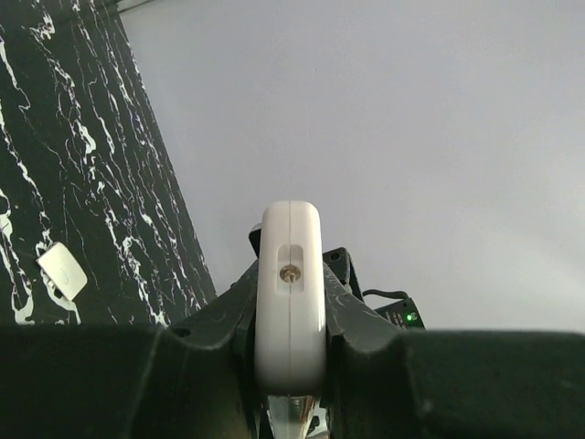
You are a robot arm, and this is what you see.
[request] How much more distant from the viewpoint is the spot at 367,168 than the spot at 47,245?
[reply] 43.2cm
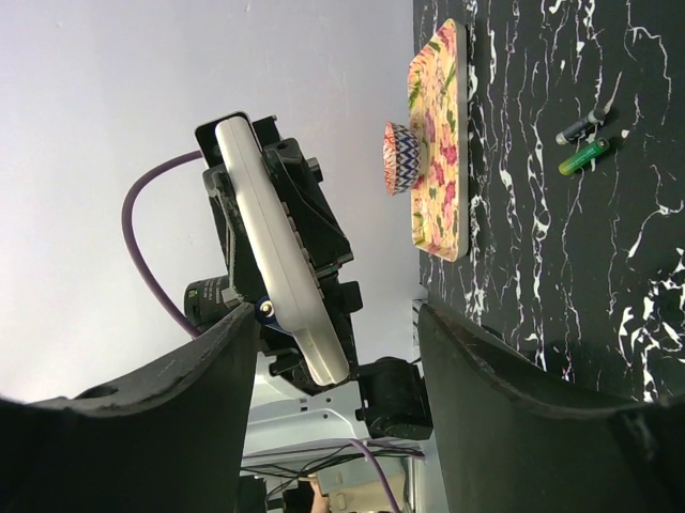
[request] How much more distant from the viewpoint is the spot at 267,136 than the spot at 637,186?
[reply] 5.9cm
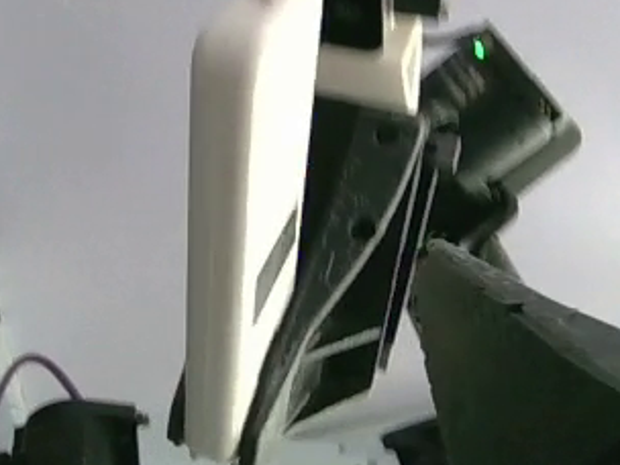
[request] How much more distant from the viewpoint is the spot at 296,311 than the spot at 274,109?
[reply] 7.4cm
